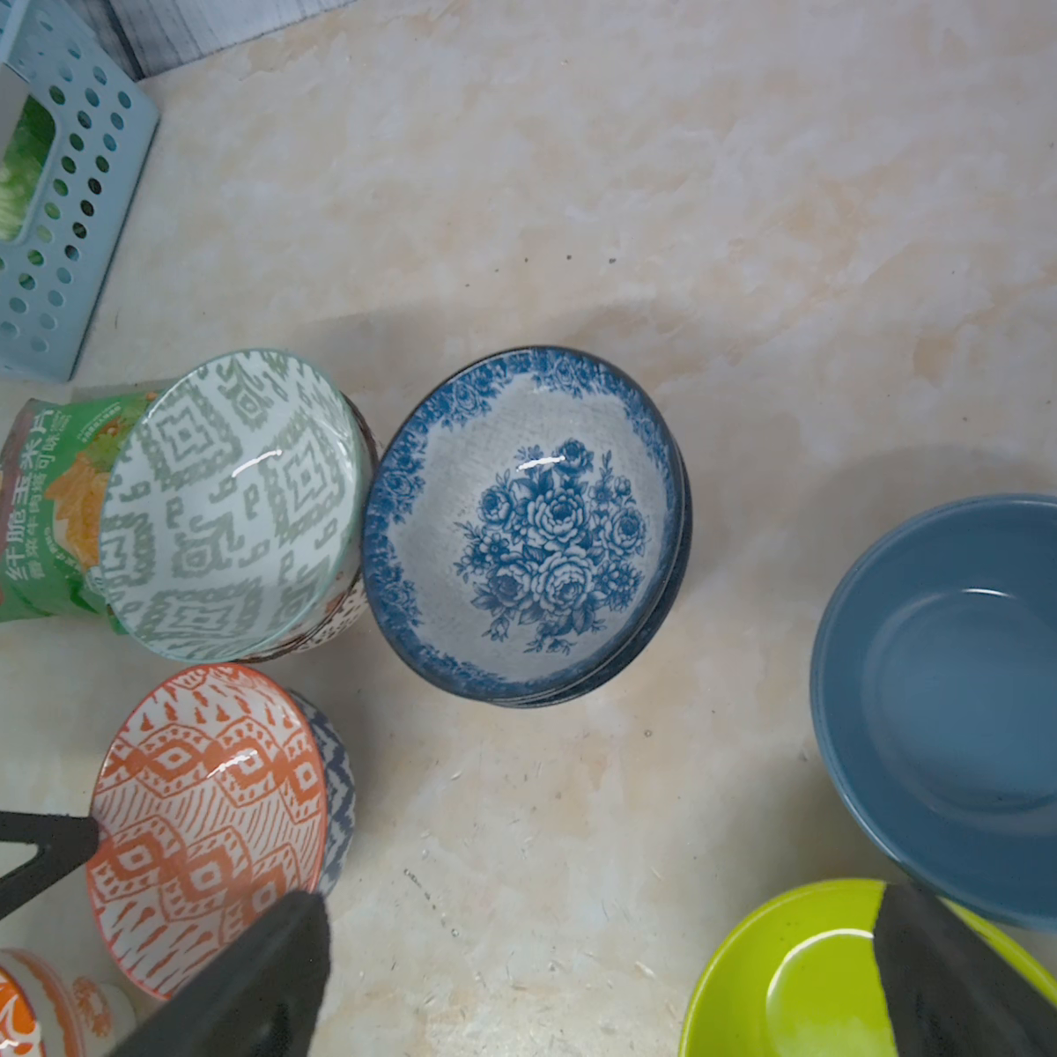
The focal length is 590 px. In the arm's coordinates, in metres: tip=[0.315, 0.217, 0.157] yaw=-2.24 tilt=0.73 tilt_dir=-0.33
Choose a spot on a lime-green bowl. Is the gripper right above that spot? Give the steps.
Lime-green bowl: pixel (806, 980)
Going straight down, the gripper lands at: (704, 775)
Offset right in the image ≈ 0.034 m
Offset up in the image ≈ -0.059 m
Image right, in the arm's axes = (cos(yaw), sin(yaw)) = (cos(-2.24), sin(-2.24)) = (-0.620, -0.784)
Image up, in the arm's axes = (-sin(yaw), cos(yaw)) = (0.784, -0.620)
Move = offset right × image right + offset up × image up = 0.034 × (-0.620, -0.784) + (-0.059) × (0.784, -0.620) = (-0.067, 0.010) m
New position = tip + move = (0.315, 0.217) + (-0.067, 0.010) = (0.248, 0.227) m
Length of the move = √((-0.067)² + 0.010²) = 0.068 m
Lined up (within 0.02 m)? 0.068 ≥ 0.02, so no
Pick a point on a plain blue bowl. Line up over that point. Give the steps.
Plain blue bowl: pixel (1044, 710)
Going straight down, the gripper lands at: (704, 775)
Offset right in the image ≈ 0.115 m
Offset up in the image ≈ 0.024 m
Image right, in the arm's axes = (cos(yaw), sin(yaw)) = (cos(-2.24), sin(-2.24)) = (-0.620, -0.784)
Image up, in the arm's axes = (-sin(yaw), cos(yaw)) = (0.784, -0.620)
Move = offset right × image right + offset up × image up = 0.115 × (-0.620, -0.784) + 0.024 × (0.784, -0.620) = (-0.052, -0.105) m
New position = tip + move = (0.315, 0.217) + (-0.052, -0.105) = (0.263, 0.112) m
Length of the move = √((-0.052)² + (-0.105)²) = 0.117 m
Lined up before the move (within 0.02 m)? 0.117 ≥ 0.02, so no
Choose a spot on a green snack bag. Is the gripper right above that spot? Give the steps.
Green snack bag: pixel (31, 513)
Going straight down, the gripper lands at: (704, 775)
Offset right in the image ≈ -0.327 m
Offset up in the image ≈ 0.110 m
Image right, in the arm's axes = (cos(yaw), sin(yaw)) = (cos(-2.24), sin(-2.24)) = (-0.620, -0.784)
Image up, in the arm's axes = (-sin(yaw), cos(yaw)) = (0.784, -0.620)
Move = offset right × image right + offset up × image up = -0.327 × (-0.620, -0.784) + 0.110 × (0.784, -0.620) = (0.289, 0.188) m
New position = tip + move = (0.315, 0.217) + (0.289, 0.188) = (0.604, 0.405) m
Length of the move = √(0.289² + 0.188²) = 0.345 m
Lined up (within 0.02 m)? 0.345 ≥ 0.02, so no
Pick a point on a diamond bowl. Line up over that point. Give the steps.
Diamond bowl: pixel (209, 824)
Going straight down, the gripper lands at: (704, 775)
Offset right in the image ≈ -0.198 m
Offset up in the image ≈ -0.021 m
Image right, in the arm's axes = (cos(yaw), sin(yaw)) = (cos(-2.24), sin(-2.24)) = (-0.620, -0.784)
Image up, in the arm's axes = (-sin(yaw), cos(yaw)) = (0.784, -0.620)
Move = offset right × image right + offset up × image up = -0.198 × (-0.620, -0.784) + (-0.021) × (0.784, -0.620) = (0.106, 0.168) m
New position = tip + move = (0.315, 0.217) + (0.106, 0.168) = (0.421, 0.385) m
Length of the move = √(0.106² + 0.168²) = 0.199 m
Lined up before the move (within 0.02 m)? 0.199 ≥ 0.02, so no
